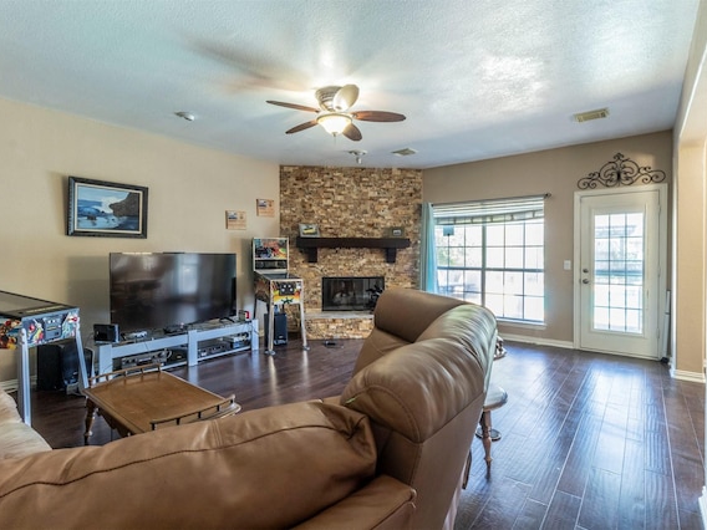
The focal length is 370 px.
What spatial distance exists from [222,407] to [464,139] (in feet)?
12.6

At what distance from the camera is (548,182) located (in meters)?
4.77

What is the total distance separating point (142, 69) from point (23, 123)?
1555 millimetres

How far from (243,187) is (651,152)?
4.99 meters

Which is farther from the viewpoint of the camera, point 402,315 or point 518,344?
point 518,344

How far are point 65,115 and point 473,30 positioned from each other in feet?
12.3

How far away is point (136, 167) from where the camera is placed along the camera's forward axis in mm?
4192

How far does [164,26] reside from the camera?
228cm

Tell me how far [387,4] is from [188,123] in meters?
2.69

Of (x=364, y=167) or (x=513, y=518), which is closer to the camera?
(x=513, y=518)

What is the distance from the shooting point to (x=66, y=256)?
3.74 meters

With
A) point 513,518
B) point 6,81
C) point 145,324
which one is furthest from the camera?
point 145,324

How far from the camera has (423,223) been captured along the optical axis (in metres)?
5.70

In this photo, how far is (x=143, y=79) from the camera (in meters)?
2.94

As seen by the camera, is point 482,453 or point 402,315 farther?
point 482,453

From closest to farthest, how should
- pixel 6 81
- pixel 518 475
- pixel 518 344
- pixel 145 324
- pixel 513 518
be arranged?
pixel 513 518, pixel 518 475, pixel 6 81, pixel 145 324, pixel 518 344

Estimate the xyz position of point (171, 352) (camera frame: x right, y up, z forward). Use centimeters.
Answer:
(-199, -96, 415)

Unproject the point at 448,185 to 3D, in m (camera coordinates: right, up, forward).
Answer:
(1.44, 1.19, 5.61)

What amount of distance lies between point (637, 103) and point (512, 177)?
1806 millimetres

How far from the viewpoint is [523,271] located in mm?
5164

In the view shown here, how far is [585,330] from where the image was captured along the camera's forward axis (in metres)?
4.56

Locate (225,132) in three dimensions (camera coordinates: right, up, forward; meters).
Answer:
(-1.42, 1.48, 4.22)

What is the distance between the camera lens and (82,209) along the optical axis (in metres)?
3.79
